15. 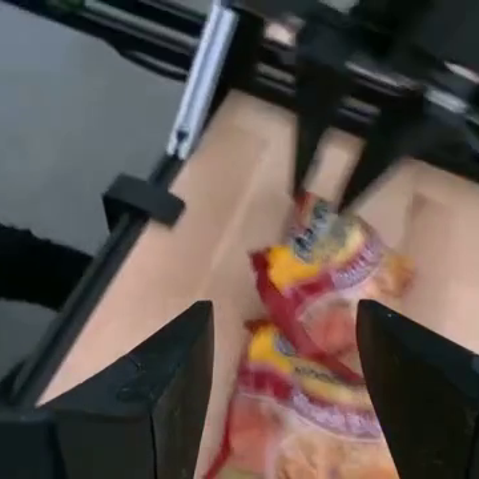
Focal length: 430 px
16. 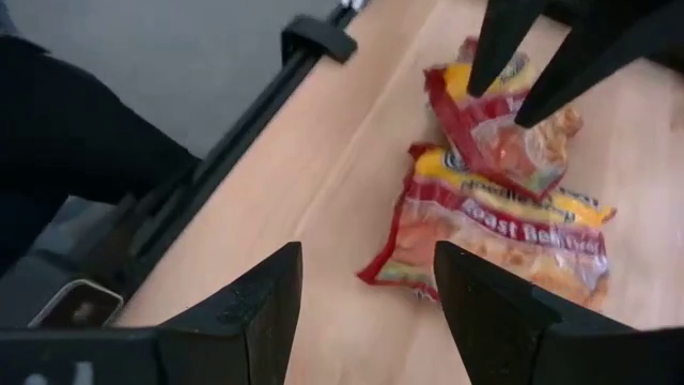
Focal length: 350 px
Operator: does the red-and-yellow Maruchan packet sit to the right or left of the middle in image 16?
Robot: right
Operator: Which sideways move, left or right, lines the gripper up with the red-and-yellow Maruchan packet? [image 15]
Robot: right
